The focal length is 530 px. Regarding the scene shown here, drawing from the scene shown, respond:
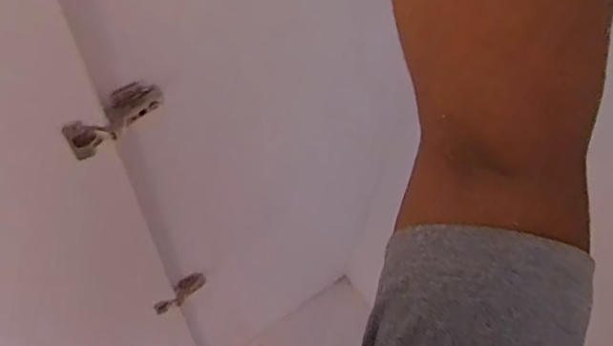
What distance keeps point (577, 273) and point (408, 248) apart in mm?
70

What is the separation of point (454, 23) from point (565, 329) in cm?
13.8

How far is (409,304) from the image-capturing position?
0.235m

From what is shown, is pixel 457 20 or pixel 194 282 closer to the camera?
pixel 457 20

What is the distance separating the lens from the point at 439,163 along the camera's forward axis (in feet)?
0.821

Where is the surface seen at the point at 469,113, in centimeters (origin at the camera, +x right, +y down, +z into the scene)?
(7.2, -2.7, 23.7)

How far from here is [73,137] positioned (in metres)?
0.547

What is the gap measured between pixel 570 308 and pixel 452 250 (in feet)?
0.182

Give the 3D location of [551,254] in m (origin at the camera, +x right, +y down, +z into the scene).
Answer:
(0.101, 0.034, 0.219)

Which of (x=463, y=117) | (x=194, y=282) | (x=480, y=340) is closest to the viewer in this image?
(x=480, y=340)

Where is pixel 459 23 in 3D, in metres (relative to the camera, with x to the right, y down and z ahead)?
(0.064, -0.063, 0.224)

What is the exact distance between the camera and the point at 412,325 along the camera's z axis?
0.760ft

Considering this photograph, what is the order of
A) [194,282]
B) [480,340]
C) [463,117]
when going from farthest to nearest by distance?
[194,282] > [463,117] > [480,340]

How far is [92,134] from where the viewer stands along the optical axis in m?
0.566

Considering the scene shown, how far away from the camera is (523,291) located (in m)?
0.219

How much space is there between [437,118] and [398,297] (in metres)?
0.085

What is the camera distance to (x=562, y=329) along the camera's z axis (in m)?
0.225

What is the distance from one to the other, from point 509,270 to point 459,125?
0.067 m

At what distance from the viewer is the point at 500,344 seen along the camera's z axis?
8.50 inches

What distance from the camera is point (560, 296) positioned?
0.223 m

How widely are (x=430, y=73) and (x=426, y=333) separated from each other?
115mm

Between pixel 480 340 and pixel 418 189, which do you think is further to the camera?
pixel 418 189
